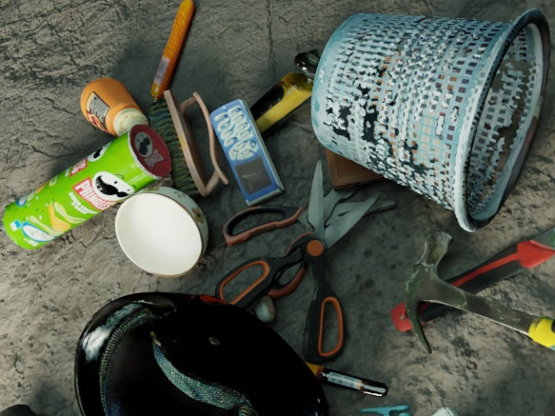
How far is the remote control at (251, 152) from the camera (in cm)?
106.1
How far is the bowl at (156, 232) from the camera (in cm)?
105.8
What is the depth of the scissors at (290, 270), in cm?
97.8
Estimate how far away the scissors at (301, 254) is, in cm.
103.5
